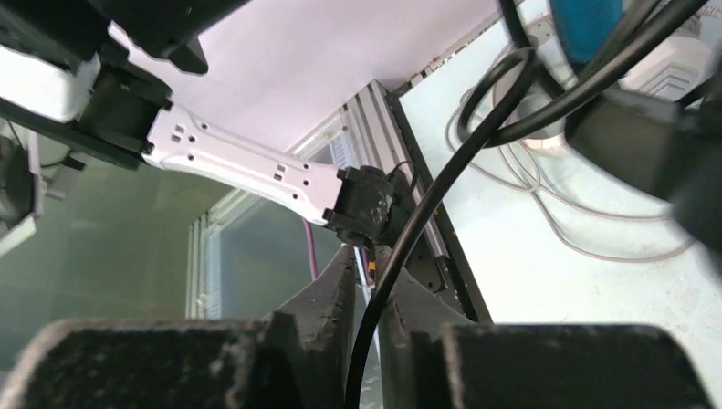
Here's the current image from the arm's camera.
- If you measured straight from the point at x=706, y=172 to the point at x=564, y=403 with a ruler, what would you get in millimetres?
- 82 mm.
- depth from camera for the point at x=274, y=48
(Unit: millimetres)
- 625 mm.
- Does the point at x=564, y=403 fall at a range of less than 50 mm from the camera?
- Yes.
